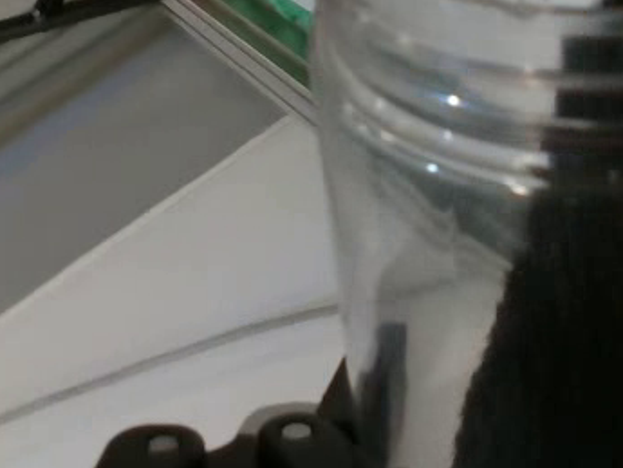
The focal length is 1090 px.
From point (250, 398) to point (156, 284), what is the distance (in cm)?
15.3

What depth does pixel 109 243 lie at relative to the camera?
36.08 inches

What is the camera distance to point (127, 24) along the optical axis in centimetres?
112.2

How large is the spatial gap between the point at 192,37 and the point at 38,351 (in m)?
0.38

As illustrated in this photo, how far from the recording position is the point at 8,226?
99.1 centimetres

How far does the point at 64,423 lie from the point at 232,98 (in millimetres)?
343

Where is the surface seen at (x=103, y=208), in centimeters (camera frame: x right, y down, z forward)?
(-18.1, -2.2, 95.5)

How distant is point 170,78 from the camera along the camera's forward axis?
3.466 feet

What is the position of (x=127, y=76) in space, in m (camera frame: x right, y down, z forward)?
(-0.184, -0.157, 1.088)

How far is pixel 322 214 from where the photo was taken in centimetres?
84.5

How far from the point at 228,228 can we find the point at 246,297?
0.08 metres

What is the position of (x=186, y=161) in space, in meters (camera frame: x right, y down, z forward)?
(-0.109, -0.064, 0.956)

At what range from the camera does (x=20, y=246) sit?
37.92 inches

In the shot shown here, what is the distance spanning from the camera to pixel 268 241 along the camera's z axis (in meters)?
0.85

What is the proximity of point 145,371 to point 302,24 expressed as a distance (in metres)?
0.31

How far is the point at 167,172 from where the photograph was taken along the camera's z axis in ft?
3.14

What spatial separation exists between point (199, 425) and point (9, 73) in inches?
19.57

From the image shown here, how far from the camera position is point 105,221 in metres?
0.94
